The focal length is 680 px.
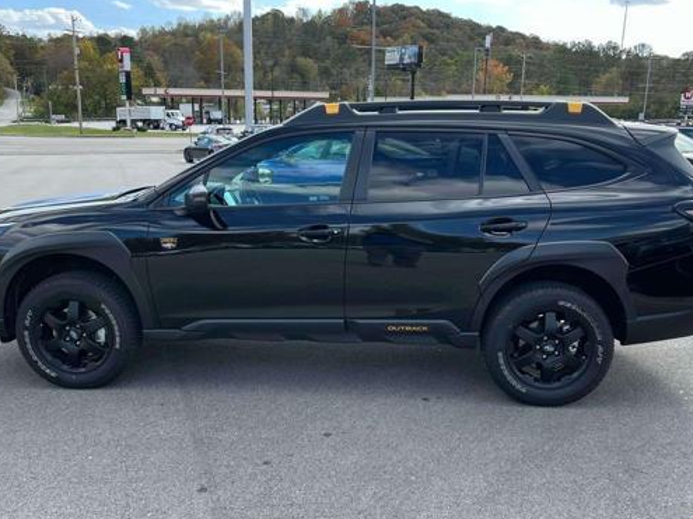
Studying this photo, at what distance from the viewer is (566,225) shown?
13.1 ft

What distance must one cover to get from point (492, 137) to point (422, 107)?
0.49m

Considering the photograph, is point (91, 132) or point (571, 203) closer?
point (571, 203)

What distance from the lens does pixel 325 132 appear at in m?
4.18

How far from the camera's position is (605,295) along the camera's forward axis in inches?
164

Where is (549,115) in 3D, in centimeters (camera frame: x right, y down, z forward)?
(125, -88, 422)

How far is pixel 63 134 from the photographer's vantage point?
198 feet

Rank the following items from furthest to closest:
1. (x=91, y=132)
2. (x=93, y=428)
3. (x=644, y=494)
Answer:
(x=91, y=132) > (x=93, y=428) > (x=644, y=494)

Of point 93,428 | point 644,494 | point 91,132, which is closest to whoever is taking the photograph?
point 644,494

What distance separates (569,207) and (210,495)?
255 centimetres

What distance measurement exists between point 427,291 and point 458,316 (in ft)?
0.81

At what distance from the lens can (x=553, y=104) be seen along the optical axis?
14.1 ft

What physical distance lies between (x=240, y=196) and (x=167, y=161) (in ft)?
84.1

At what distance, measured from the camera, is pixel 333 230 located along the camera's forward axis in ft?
13.2

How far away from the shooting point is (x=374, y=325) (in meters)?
4.13

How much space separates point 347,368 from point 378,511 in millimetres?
1829

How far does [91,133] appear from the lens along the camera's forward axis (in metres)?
63.4

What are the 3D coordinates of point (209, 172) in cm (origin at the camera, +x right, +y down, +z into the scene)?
(-84, -53, 420)

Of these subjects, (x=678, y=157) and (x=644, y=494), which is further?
(x=678, y=157)

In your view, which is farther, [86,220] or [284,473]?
[86,220]

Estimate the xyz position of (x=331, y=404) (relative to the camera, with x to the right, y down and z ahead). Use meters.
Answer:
(-0.09, 0.90, 4.16)

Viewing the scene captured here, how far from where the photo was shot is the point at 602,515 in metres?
3.00

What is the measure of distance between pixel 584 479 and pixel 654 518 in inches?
15.1
